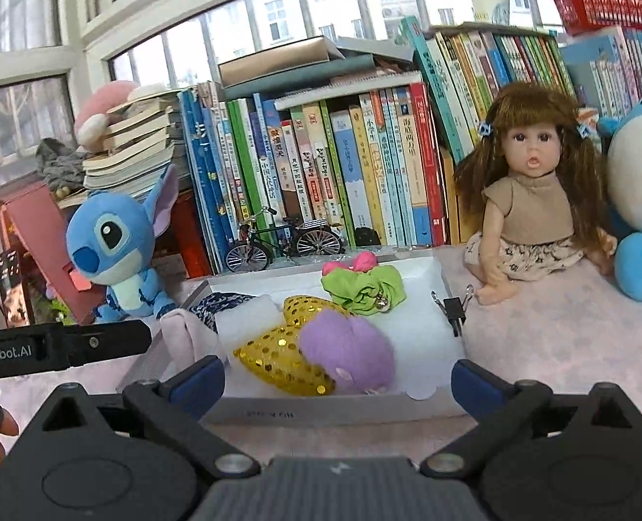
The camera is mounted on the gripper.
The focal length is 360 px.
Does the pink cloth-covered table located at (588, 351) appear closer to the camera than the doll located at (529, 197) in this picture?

Yes

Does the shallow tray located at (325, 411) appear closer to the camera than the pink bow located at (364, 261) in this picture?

Yes

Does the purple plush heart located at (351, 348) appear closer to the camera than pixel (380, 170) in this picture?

Yes

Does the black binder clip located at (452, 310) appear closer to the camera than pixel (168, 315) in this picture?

Yes

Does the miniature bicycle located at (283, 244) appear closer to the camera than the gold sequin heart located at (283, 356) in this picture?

No

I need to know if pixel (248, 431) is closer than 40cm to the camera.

Yes

